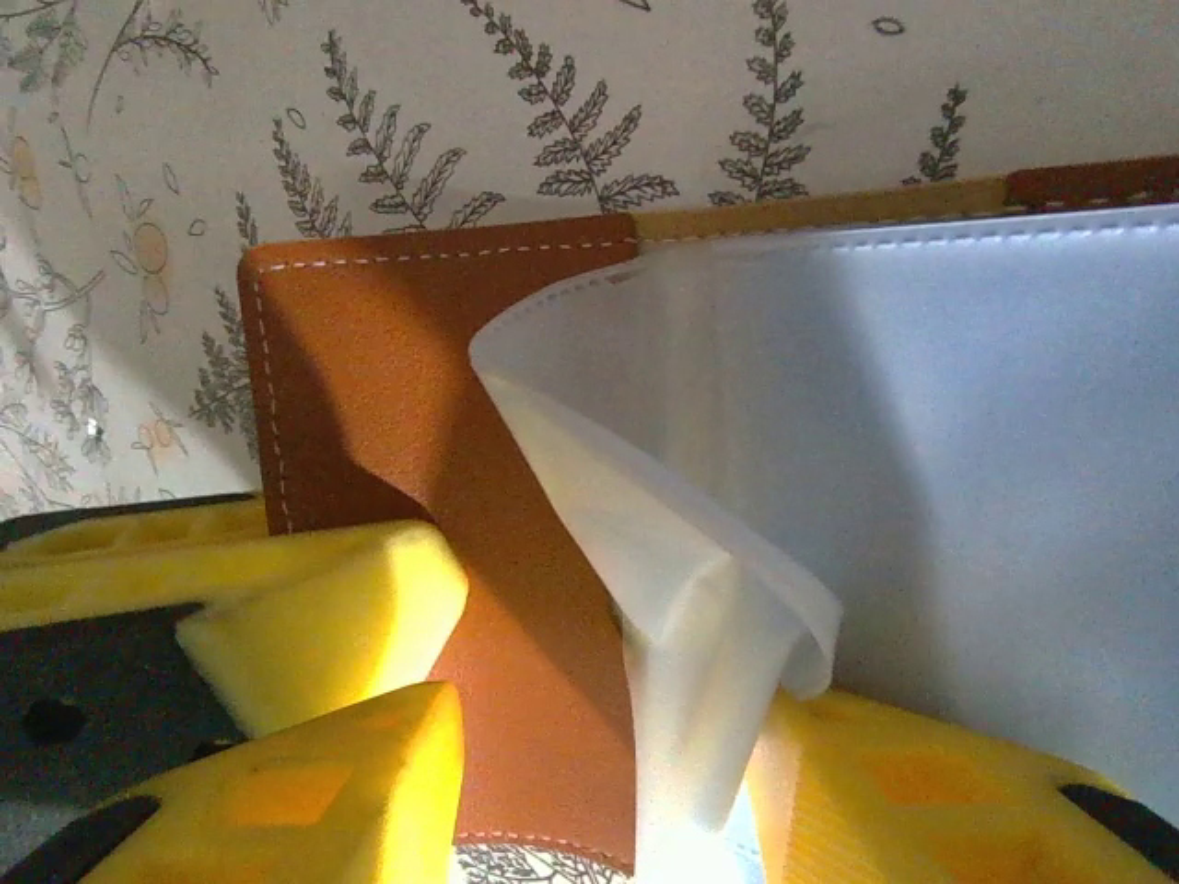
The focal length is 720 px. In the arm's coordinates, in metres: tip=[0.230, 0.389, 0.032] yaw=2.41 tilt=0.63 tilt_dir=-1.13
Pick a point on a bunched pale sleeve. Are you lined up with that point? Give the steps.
Bunched pale sleeve: at (710, 665)
Going straight down, the gripper lands at: (638, 684)
Offset right in the picture ≈ 0.012 m
Offset up in the picture ≈ 0.008 m
Picture right, in the arm's axes = (cos(yaw), sin(yaw)) = (cos(2.41), sin(2.41)) = (-0.744, 0.668)
Picture up, in the arm's axes = (-sin(yaw), cos(yaw)) = (-0.668, -0.744)
Move = offset right × picture right + offset up × picture up = 0.012 × (-0.744, 0.668) + 0.008 × (-0.668, -0.744) = (-0.014, 0.002) m
New position = tip + move = (0.230, 0.389) + (-0.014, 0.002) = (0.216, 0.391) m
Length of the move = √((-0.014)² + 0.002²) = 0.014 m
Lined up (within 0.02 m)? 0.014 < 0.02, so yes
